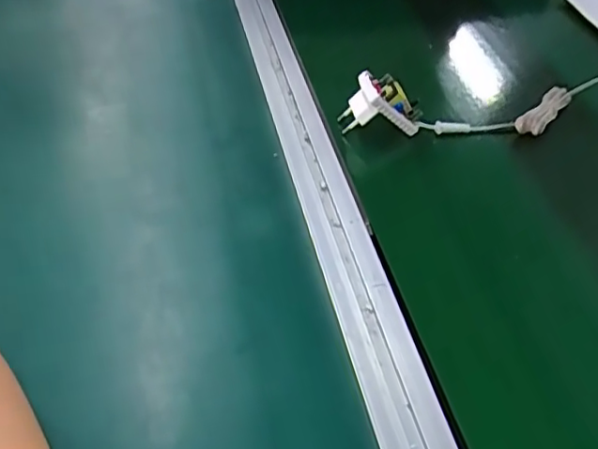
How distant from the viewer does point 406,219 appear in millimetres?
523

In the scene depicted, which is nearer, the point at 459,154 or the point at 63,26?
the point at 459,154

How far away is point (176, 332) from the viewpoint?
0.357 metres

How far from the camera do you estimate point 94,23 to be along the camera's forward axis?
60.7cm

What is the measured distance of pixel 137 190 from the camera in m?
0.448

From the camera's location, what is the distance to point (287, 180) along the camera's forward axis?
0.454 metres

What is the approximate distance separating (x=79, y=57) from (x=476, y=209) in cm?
39.5

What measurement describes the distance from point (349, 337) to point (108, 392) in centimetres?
14.0

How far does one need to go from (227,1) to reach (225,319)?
0.389 metres

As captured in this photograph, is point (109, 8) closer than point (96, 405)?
No

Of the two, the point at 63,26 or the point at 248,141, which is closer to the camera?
the point at 248,141

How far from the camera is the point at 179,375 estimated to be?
0.341m

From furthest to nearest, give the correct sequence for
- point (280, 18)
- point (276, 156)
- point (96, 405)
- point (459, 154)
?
point (280, 18)
point (459, 154)
point (276, 156)
point (96, 405)

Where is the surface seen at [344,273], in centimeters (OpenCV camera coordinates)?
(3.0, 3.3, 40.0)

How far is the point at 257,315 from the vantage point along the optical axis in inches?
14.69

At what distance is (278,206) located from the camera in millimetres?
430

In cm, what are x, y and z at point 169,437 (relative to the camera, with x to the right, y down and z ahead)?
(-7.0, 11.5, 32.6)

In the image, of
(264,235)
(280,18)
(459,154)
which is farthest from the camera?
(280,18)

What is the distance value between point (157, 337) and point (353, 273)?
0.132m

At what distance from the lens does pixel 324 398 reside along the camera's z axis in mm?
345

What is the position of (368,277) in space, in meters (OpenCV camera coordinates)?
(0.045, 0.035, 0.396)

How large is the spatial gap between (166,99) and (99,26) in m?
0.143

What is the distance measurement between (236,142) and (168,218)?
0.331ft
